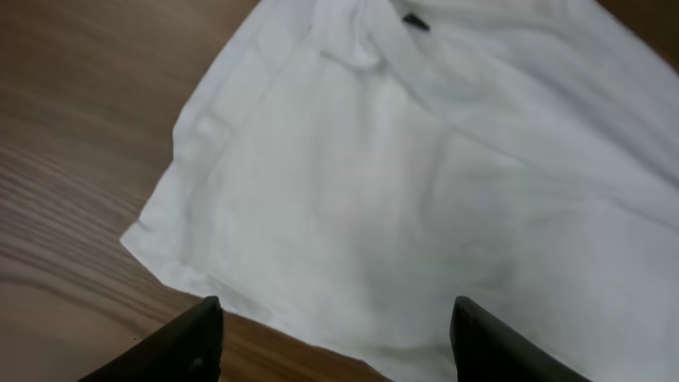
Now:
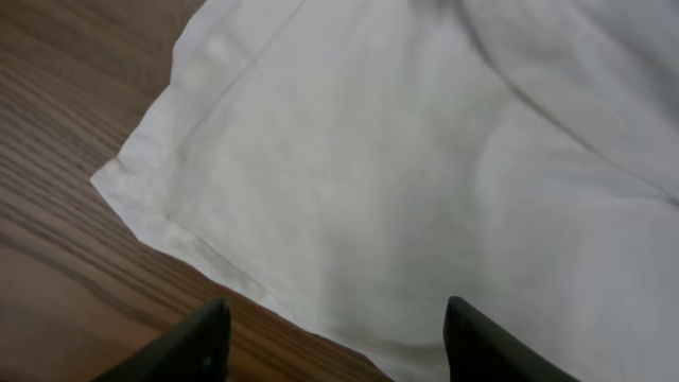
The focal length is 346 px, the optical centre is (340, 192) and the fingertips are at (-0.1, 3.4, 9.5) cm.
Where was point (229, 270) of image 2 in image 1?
[238, 299]
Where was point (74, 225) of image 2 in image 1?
[112, 277]
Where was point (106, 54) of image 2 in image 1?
[122, 142]
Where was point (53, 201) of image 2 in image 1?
[93, 259]
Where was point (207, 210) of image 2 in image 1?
[214, 254]
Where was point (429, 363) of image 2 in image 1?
[421, 361]
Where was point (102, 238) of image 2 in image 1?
[134, 285]
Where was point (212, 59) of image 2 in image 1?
[203, 136]
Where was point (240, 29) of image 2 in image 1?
[223, 108]
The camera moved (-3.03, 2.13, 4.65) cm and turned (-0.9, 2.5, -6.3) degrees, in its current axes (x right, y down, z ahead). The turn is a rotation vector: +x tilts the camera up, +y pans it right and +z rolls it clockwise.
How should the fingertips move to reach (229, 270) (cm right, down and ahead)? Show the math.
Same point in image 1: (238, 299)
Lens distortion: small
Without the rotation = (238, 299) rotated by (0.9, -2.5, 6.3) degrees = (211, 282)
Disparity in x = 211 − 229 = -18 px
Pixels from centre = 211 − 340 = -129 px
Depth = (focal length × move right − pixels from centre × move ahead) ÷ disparity = (346 × (-3.03) − (-129) × 4.65) ÷ (-18) = (-1048.38 − (-599.85)) ÷ (-18) = -448.53 ÷ (-18) = 24.9 cm
Right of the camera = (x − centre x) × depth ÷ focal length = (229 − 340) × 24.9 ÷ 346 = -8.0 cm
Down from the camera = (y − centre y) × depth ÷ focal length = (270 − 192) × 24.9 ÷ 346 = 5.6 cm
From the fingertips = (right, down, depth) − fingertips = (-8.0, 5.6, 24.9) − (-0.1, 3.4, 9.5) = (-7.9, 2.2, 15.4) cm
Between the fingers? no
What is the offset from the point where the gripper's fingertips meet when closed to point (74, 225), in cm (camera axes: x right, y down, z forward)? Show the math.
Same point in image 1: (112, 277)
Lens distortion: small
Without the rotation = (112, 277) rotated by (0.9, -2.5, 6.3) degrees = (83, 247)
Disparity in y = 247 − 225 = 22 px
Pixels from centre = 247 − 192 = 55 px
Depth = (focal length × move down − pixels from centre × move ahead) ÷ disparity = (346 × 2.13 − 55 × 4.65) ÷ 22 = (736.98 − 255.75) ÷ 22 = 481.23 ÷ 22 = 21.9 cm
Right of the camera ≈ -17.1 cm
Down from the camera ≈ 2.1 cm
From the fingertips = (right, down, depth) − fingertips = (-17.1, 2.1, 21.9) − (-0.1, 3.4, 9.5) = (-17.0, -1.3, 12.4) cm
Between the fingers? no
